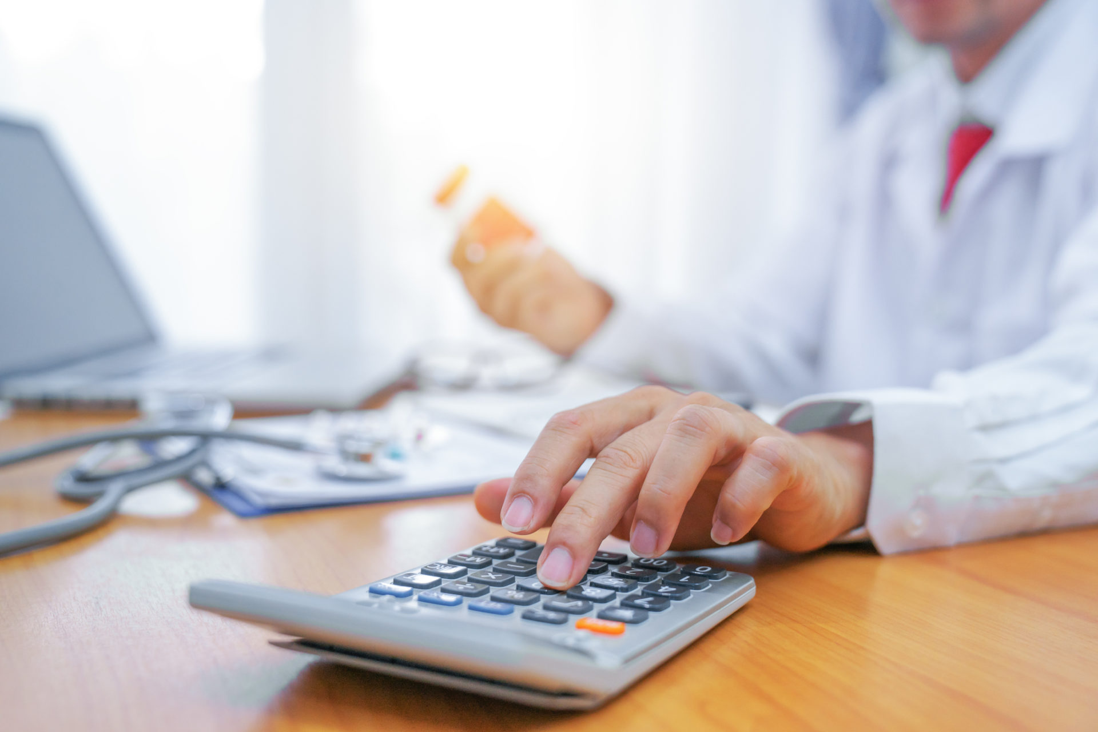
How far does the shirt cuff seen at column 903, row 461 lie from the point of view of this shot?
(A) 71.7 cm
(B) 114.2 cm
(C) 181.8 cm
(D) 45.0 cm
D
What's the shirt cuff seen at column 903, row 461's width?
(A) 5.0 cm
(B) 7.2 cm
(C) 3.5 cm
B
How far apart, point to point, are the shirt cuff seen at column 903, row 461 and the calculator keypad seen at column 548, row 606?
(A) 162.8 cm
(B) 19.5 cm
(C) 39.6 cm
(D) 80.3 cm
B
